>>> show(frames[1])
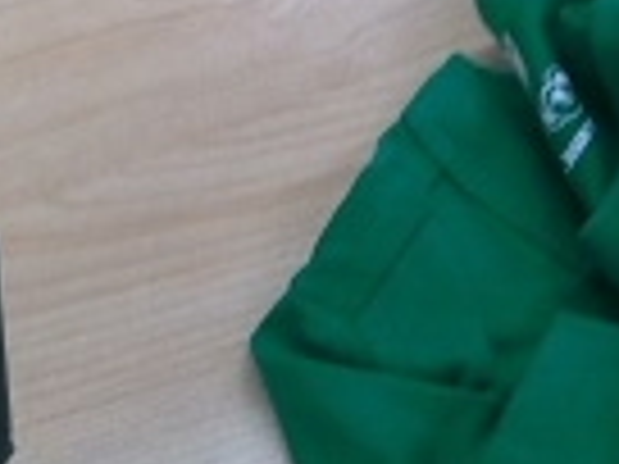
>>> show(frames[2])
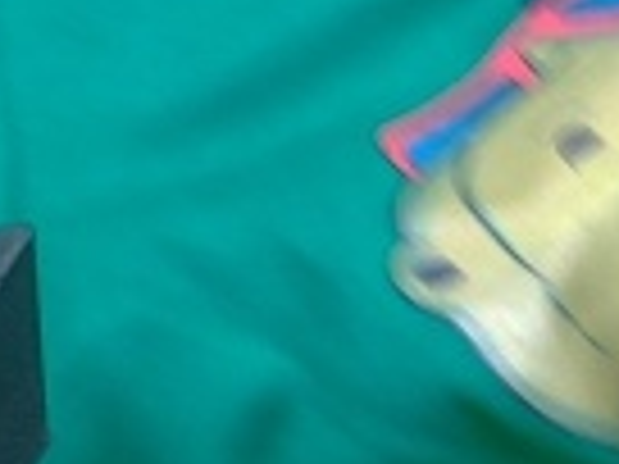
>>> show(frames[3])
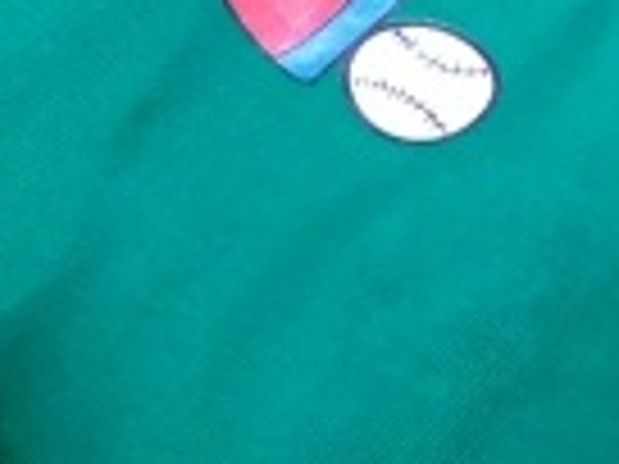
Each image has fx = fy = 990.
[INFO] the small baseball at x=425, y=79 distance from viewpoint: 13 cm
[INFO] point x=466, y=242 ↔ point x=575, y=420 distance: 2 cm
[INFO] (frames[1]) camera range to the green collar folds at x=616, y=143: 19 cm
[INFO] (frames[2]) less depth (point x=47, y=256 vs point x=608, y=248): Point x=608, y=248
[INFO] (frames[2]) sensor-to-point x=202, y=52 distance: 15 cm
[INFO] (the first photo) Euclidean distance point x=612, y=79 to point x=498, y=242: 4 cm
